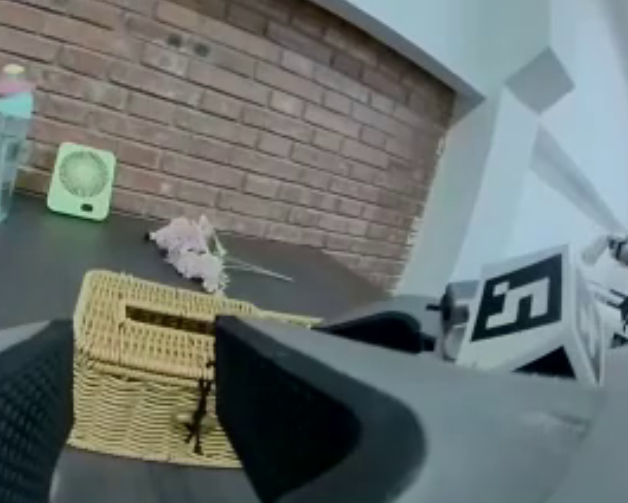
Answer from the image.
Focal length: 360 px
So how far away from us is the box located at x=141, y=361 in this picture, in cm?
23 centimetres
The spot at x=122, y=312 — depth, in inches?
11 inches
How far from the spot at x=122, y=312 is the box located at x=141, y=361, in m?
0.06 metres
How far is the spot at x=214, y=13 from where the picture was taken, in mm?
729 millimetres
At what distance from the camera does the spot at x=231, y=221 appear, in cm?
99 centimetres
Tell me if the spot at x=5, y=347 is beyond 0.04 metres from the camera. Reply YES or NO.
YES
